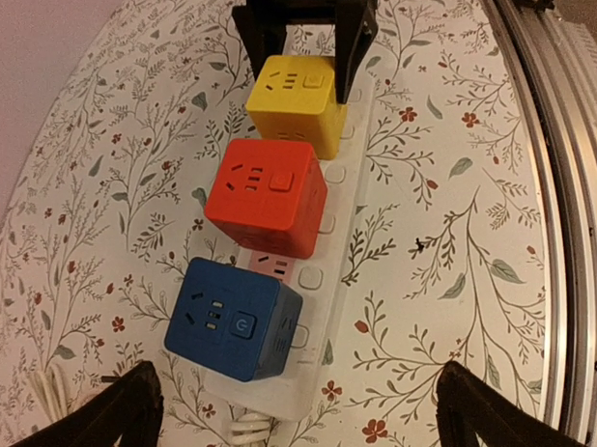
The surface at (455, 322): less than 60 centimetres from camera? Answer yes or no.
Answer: yes
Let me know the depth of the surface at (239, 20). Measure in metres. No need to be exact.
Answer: approximately 0.22 metres
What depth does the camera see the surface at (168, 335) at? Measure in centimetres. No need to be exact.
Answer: approximately 17 centimetres
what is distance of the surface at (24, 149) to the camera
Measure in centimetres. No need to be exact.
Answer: approximately 42 centimetres
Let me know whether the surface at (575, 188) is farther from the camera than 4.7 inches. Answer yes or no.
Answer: yes
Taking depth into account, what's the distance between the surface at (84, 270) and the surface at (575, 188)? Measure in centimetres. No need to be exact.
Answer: approximately 51 centimetres
